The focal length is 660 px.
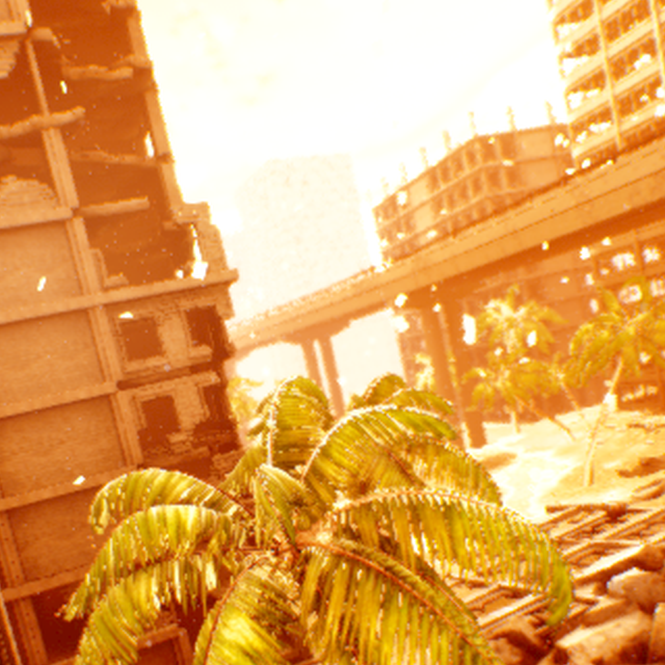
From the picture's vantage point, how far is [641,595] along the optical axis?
2160cm

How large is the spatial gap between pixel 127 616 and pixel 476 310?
7433cm

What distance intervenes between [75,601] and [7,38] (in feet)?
71.4

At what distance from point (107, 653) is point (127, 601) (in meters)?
0.97

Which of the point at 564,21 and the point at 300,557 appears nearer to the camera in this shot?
the point at 300,557

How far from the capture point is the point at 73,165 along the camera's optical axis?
2723 centimetres

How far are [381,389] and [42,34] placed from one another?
17.2 m

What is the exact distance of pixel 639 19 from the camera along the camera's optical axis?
215 feet

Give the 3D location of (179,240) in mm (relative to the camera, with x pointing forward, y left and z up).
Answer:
(29909, 6895, 3833)

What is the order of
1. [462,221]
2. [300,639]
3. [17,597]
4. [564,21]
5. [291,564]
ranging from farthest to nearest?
[462,221]
[564,21]
[300,639]
[17,597]
[291,564]

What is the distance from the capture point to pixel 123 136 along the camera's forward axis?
3413 cm

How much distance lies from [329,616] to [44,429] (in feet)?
55.5

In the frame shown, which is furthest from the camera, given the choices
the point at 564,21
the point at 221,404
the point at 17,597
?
the point at 564,21

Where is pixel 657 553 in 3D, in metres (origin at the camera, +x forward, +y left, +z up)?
(24.48, -11.63, -8.20)

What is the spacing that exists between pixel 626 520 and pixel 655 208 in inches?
880

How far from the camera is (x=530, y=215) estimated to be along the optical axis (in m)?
50.8

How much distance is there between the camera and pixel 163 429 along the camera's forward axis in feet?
110

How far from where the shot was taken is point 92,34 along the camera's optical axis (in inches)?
1212

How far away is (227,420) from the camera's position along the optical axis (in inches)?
1135

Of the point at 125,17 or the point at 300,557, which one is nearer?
the point at 300,557

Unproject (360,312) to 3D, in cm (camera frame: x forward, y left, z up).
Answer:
(7975, -279, 157)

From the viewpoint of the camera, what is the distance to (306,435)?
39.2ft

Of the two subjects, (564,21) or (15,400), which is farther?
(564,21)
